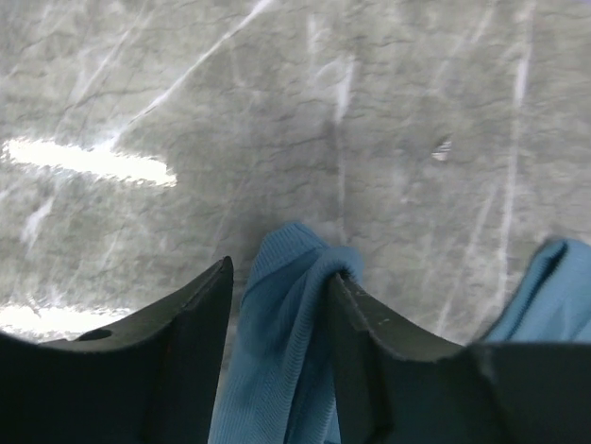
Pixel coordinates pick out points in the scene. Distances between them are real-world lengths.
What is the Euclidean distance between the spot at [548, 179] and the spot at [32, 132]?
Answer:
roughly 26 centimetres
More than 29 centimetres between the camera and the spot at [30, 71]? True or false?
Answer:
false
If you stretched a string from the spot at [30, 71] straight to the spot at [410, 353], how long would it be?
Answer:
roughly 17 centimetres
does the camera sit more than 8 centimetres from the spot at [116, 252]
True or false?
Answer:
true
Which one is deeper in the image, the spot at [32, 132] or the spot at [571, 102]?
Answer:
the spot at [571, 102]
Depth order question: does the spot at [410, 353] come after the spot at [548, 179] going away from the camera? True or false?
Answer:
false
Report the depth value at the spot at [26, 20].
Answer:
roughly 14 centimetres
